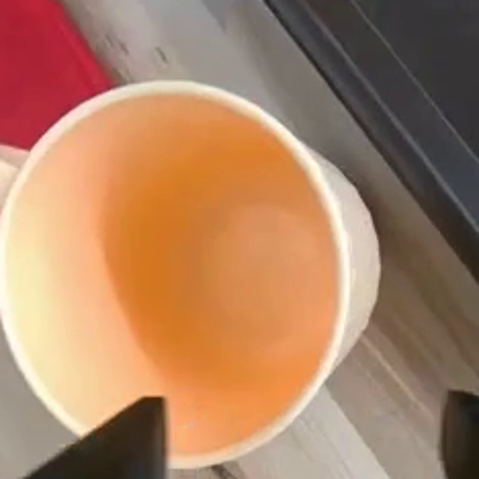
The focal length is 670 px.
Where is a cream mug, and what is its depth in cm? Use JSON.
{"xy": [189, 265], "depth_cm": 23.3}
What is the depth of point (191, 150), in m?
0.189
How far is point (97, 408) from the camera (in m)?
0.164
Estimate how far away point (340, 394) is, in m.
0.230
